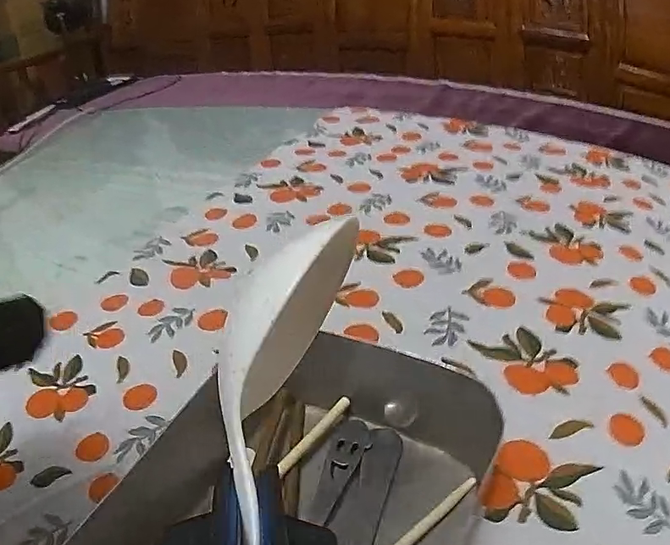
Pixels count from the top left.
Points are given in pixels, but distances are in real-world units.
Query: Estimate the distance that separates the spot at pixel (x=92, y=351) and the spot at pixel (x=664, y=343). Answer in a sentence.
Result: The direct distance between the spot at pixel (x=92, y=351) and the spot at pixel (x=664, y=343) works out to 37.7 centimeters.
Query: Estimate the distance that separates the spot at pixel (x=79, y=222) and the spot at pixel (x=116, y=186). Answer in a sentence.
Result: The direct distance between the spot at pixel (x=79, y=222) and the spot at pixel (x=116, y=186) works out to 8.1 centimeters.
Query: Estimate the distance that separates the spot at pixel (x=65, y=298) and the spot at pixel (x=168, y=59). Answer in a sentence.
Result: The direct distance between the spot at pixel (x=65, y=298) and the spot at pixel (x=168, y=59) works out to 148.0 centimeters.
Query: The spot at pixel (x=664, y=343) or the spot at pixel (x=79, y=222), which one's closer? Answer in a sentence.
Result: Of the spot at pixel (x=79, y=222) and the spot at pixel (x=664, y=343), the one in front from the camera's view is the spot at pixel (x=664, y=343).
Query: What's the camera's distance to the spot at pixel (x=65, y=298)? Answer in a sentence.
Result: Relative to the camera, the spot at pixel (x=65, y=298) sits at a depth of 38.3 centimeters.
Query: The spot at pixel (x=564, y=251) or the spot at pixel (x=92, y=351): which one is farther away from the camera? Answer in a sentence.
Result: From the camera's viewpoint, the farther of the spot at pixel (x=564, y=251) and the spot at pixel (x=92, y=351) is the spot at pixel (x=564, y=251).
